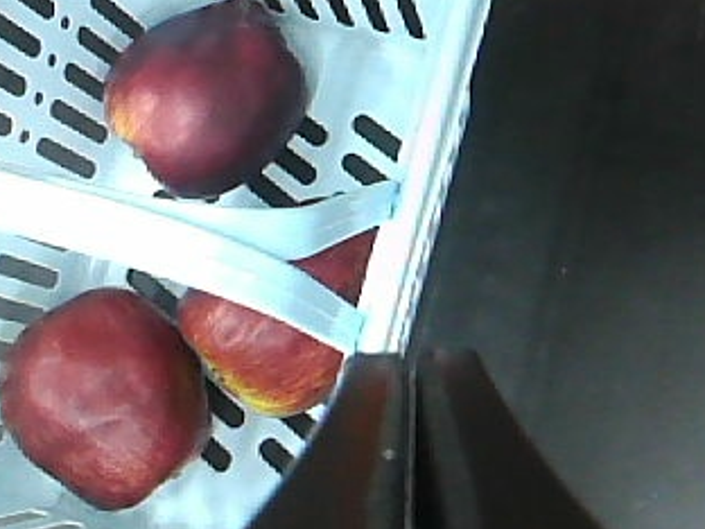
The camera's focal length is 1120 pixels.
- Pixel (263,471) closer than 100 cm to the lens? Return JSON.
- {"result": true}
- Pixel (209,93) closer than 86 cm to the lens? Return JSON.
- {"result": true}
- Pixel (64,423) closer than 20 cm to the lens? Return JSON.
- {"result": false}
- Pixel (303,462) closer than 5 cm to the lens? Return JSON.
- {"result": false}
